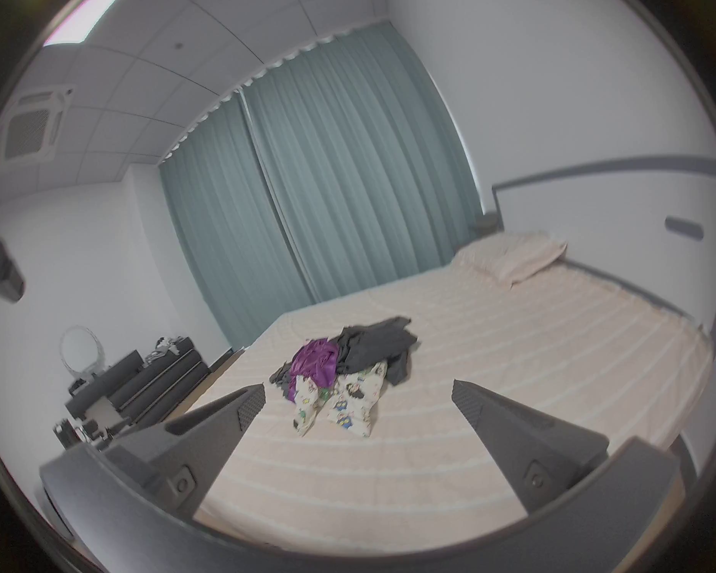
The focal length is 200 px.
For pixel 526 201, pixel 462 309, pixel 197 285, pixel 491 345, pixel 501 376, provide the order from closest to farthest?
pixel 501 376
pixel 491 345
pixel 462 309
pixel 526 201
pixel 197 285

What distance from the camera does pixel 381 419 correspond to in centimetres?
44.2

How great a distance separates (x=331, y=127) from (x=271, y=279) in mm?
1597

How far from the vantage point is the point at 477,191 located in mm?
1478

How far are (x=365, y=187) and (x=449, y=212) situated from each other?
30.15 inches

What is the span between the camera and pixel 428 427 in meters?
0.375

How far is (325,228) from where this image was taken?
1.754m

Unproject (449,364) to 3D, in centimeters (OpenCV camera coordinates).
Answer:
(26.9, 22.8, 53.1)

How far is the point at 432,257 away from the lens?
5.632 ft

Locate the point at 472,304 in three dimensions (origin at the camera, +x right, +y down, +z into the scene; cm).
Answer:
(48.4, 7.6, 76.6)

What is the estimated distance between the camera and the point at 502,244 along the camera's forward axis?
3.268 feet

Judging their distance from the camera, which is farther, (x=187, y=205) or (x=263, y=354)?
(x=187, y=205)

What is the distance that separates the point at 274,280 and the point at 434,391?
6.321 feet

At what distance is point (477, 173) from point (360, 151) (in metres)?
0.998

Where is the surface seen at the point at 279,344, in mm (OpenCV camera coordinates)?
(-478, 353, 1129)

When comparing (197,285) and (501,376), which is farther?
(197,285)

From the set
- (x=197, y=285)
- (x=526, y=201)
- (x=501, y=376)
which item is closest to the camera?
(x=501, y=376)

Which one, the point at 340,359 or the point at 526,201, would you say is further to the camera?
the point at 526,201

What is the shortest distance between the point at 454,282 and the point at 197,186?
2.777 m

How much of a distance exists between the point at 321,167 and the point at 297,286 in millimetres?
1160

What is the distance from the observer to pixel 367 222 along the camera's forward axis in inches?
66.52

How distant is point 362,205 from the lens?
1.650 metres

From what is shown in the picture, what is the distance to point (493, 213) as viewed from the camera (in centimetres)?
131.2
